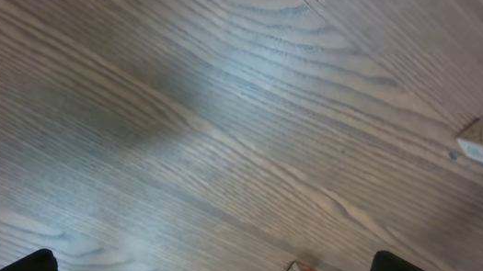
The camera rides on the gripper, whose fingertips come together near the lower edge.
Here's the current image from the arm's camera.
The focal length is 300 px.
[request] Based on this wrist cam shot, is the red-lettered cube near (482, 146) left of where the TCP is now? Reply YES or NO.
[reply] NO
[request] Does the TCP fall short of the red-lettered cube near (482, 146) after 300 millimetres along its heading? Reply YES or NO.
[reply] NO
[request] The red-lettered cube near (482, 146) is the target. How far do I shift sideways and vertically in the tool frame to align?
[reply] right 260 millimetres, then down 38 millimetres
